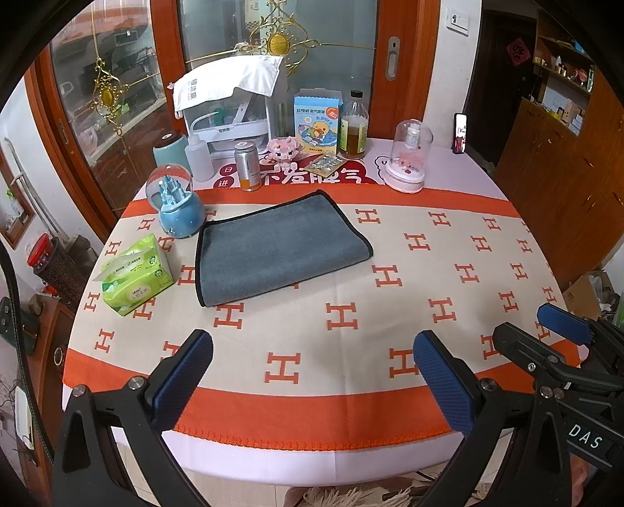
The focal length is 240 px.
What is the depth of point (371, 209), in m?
0.500
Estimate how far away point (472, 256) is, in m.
0.425
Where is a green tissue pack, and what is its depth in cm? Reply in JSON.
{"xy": [139, 273], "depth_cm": 32.9}
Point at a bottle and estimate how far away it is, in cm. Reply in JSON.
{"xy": [354, 115], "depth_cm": 53.1}
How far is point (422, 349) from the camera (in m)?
0.101
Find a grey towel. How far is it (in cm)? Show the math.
Pixel: (276, 247)
Opposite edges: (195, 268), (351, 224)
Size in pixels = sqrt((351 - 195)^2 + (268 - 224)^2) = 162 px
Real size ≈ 29.8 cm
Distance = focal length * real size / size in pixels = 240 * 29.8 / 162 = 44.1 cm
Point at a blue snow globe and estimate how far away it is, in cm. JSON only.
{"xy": [170, 192], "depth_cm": 39.1}
